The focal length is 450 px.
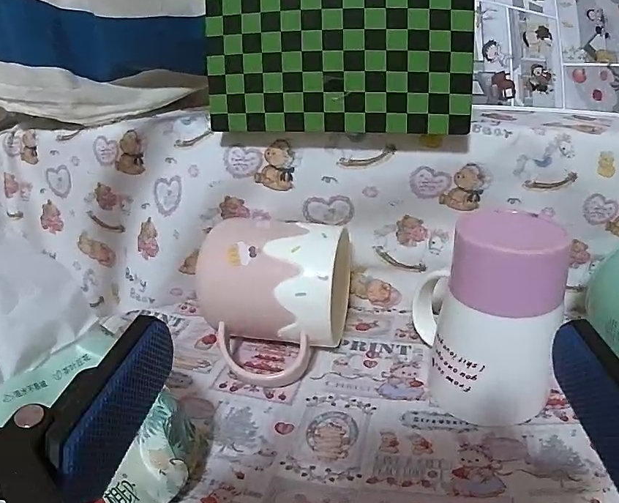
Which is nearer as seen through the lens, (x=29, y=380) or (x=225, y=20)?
(x=29, y=380)

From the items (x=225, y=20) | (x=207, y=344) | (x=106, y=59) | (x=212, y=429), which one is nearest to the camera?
(x=212, y=429)

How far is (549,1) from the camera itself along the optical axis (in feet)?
1.053

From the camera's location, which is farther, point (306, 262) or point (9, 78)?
point (9, 78)

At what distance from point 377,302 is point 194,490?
204 mm

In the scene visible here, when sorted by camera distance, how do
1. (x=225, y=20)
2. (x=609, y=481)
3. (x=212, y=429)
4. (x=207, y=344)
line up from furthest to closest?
(x=207, y=344) → (x=225, y=20) → (x=212, y=429) → (x=609, y=481)

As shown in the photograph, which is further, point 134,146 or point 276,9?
point 134,146

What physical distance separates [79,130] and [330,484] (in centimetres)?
33.3

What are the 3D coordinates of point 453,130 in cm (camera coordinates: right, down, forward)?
(8.9, -7.4, 26.1)

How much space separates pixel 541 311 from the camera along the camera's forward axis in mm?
198

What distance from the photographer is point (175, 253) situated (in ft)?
1.132

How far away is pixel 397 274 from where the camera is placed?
33.5cm

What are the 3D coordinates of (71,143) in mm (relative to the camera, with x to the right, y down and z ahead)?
(-213, -87, 350)

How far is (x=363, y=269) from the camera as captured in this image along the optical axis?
0.339 meters

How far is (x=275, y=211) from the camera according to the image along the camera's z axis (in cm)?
32.3

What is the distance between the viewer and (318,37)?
0.250m

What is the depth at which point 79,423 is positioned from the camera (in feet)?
0.239

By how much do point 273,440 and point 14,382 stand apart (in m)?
0.134

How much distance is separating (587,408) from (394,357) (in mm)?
212

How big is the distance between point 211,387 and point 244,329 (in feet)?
0.143

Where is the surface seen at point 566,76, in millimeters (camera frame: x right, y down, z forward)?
(227, -150, 328)

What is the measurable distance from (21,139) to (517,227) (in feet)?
1.400

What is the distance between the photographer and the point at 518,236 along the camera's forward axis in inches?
8.04
